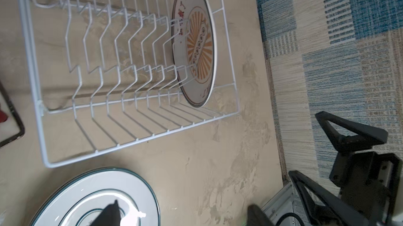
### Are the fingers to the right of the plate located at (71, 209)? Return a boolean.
True

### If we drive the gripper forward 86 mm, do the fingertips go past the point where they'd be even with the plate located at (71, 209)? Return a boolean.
False

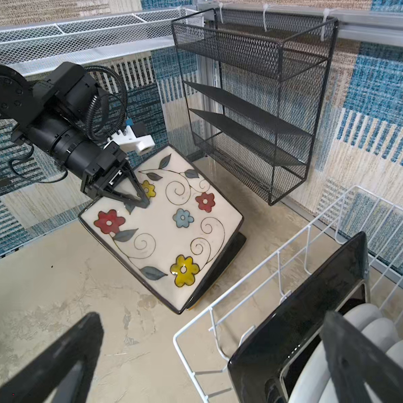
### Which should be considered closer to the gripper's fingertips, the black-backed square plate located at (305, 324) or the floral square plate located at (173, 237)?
The black-backed square plate

